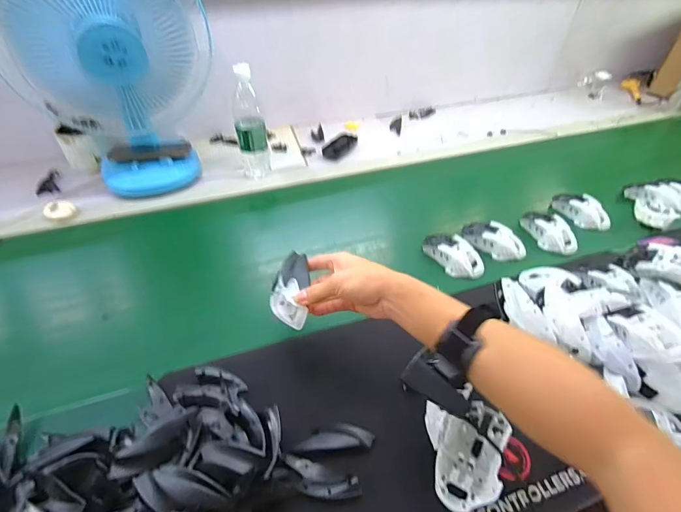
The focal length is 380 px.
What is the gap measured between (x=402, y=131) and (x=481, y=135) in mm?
212

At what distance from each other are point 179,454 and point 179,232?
3.229 feet

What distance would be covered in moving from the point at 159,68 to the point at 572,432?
82.5cm

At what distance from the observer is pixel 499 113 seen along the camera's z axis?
45.59 inches

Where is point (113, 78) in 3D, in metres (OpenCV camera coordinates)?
(-0.395, -0.308, 0.656)

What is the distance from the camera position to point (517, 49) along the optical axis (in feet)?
3.808

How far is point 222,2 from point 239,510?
1.021m

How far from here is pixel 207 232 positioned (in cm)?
127.7

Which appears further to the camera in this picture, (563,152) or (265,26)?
(563,152)

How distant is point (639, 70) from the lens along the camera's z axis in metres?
1.293

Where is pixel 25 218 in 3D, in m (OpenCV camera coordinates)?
(-0.633, -0.075, 0.757)

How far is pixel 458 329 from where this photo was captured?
13.91 inches

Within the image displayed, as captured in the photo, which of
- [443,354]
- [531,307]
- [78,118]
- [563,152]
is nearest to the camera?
[443,354]

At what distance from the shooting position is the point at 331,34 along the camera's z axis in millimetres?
1024

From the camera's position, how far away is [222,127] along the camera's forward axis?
100.3 cm

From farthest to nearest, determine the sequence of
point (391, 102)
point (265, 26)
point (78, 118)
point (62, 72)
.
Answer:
point (391, 102), point (265, 26), point (78, 118), point (62, 72)

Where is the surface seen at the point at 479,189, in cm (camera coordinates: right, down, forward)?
(59.4, -28.4, 161.7)

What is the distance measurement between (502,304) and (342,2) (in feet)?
2.843

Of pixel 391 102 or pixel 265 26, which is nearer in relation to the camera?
pixel 265 26

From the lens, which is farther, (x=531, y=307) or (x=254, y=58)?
(x=254, y=58)

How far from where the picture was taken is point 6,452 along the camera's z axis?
43.1 centimetres

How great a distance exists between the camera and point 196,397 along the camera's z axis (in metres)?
0.420

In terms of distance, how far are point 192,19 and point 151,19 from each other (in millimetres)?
68
